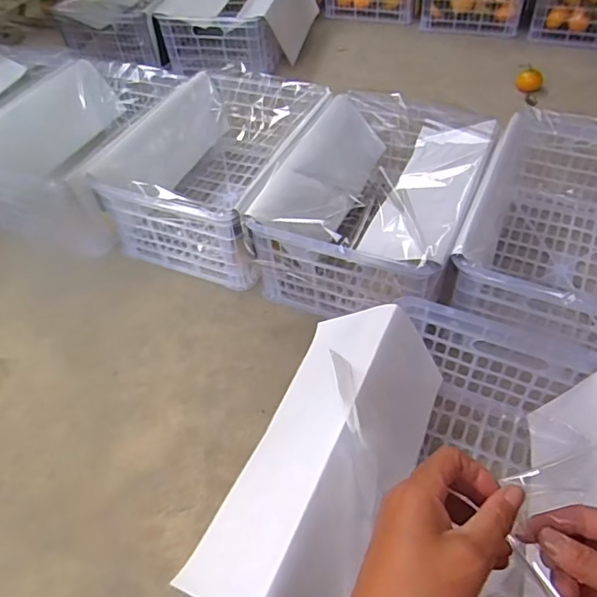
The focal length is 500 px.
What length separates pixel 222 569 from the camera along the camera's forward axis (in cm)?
49.2

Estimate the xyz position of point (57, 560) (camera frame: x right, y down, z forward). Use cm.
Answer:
(-30.9, 33.6, 64.6)

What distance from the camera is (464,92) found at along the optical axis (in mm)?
1271

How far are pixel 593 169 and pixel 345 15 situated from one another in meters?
1.16

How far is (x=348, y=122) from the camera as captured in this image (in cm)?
98.7

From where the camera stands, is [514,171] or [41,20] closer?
[514,171]

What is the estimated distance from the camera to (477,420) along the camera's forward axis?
2.276 feet

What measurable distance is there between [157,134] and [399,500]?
89.7 cm

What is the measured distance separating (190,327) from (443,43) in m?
1.14

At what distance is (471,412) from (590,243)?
427 mm

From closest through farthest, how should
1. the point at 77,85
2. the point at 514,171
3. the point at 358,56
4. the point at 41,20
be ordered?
the point at 514,171, the point at 77,85, the point at 358,56, the point at 41,20

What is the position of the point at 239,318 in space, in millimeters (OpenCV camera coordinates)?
(-103, 34, 879)

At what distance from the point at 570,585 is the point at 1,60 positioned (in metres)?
1.52

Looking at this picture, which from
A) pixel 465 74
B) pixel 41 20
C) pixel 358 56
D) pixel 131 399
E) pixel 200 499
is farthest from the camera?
pixel 41 20

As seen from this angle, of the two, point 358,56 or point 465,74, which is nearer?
point 465,74

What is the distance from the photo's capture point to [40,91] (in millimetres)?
1113

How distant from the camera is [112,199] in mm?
868

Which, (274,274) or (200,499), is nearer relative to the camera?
(200,499)

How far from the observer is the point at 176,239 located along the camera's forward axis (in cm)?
90.6

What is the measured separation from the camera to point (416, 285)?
0.73 metres

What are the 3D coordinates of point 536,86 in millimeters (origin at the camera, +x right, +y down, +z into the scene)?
(605, -541, 1285)

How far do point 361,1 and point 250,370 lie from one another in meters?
1.43

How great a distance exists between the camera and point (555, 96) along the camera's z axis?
4.383 ft
